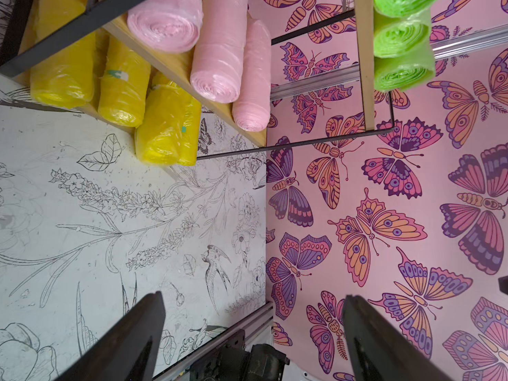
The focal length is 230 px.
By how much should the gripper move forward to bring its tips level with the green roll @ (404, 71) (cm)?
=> 20.7
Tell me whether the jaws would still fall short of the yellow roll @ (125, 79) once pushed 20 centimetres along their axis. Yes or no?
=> Yes.
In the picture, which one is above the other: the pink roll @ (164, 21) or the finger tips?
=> The pink roll @ (164, 21).
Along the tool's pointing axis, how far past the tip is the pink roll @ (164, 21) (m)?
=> 0.145
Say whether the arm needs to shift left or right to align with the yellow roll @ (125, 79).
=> left
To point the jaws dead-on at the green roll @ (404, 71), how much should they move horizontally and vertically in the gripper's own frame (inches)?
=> right: 6.3, up: 2.8
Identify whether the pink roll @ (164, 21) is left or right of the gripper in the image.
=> left
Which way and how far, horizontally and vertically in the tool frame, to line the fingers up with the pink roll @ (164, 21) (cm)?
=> left: 6.9, up: 10.8
